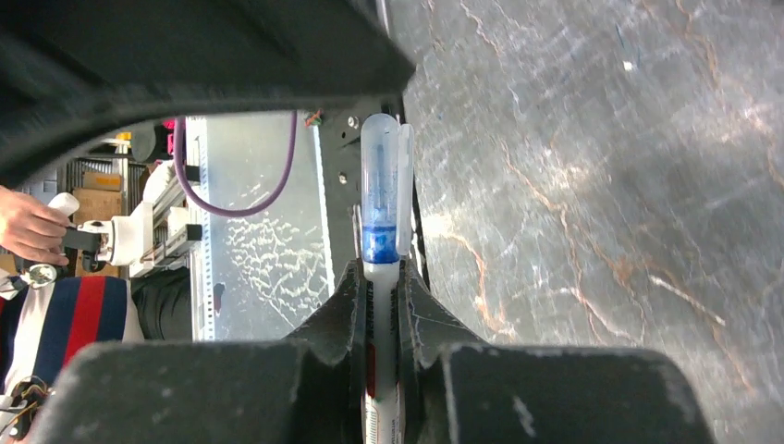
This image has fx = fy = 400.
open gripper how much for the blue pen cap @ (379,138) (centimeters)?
1.1
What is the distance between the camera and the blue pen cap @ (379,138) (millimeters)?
117
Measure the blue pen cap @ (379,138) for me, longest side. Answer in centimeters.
4.4
